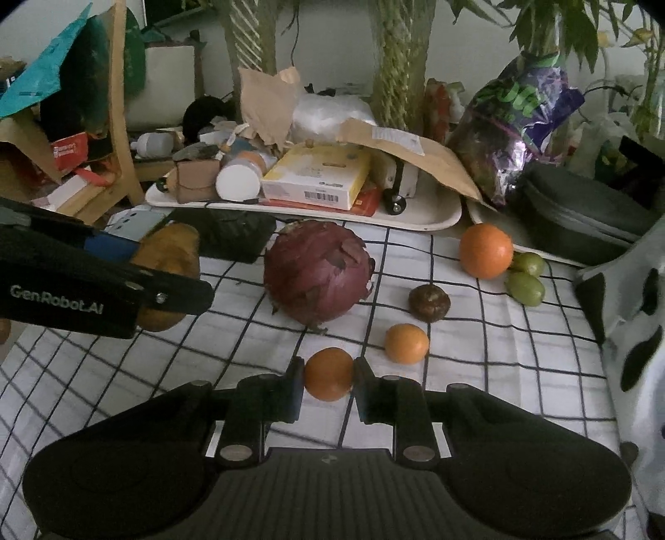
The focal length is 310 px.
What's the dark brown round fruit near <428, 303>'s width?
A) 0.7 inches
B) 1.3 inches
B
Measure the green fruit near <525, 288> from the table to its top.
0.8 inches
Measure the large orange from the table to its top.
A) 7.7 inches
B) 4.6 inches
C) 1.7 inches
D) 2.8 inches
C
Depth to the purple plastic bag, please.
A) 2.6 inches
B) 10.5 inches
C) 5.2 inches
B
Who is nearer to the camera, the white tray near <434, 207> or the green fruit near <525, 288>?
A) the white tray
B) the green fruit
B
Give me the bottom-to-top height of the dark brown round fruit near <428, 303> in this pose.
0.7 inches
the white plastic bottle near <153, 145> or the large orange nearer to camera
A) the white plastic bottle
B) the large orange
B
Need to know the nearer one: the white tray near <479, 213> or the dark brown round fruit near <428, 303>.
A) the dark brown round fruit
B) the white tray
A
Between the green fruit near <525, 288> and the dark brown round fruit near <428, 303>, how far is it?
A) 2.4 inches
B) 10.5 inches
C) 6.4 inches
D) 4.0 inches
D
